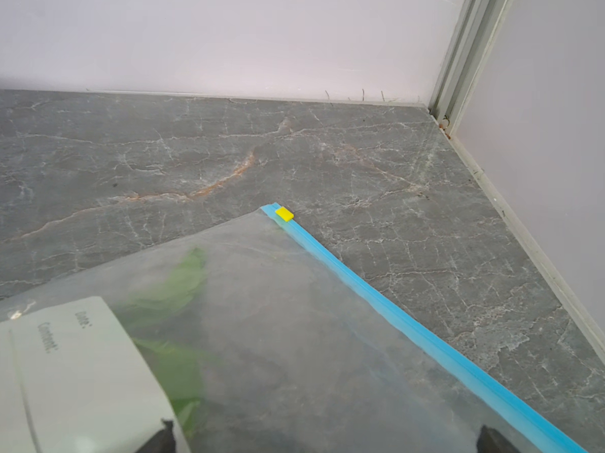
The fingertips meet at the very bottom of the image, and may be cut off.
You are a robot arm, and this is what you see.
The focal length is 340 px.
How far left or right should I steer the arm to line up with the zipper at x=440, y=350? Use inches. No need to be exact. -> 3 in to the right or so.
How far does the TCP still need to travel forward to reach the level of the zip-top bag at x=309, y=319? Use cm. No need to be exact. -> About 11 cm, forward only.
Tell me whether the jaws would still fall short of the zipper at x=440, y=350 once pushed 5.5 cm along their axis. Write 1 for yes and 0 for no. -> 1
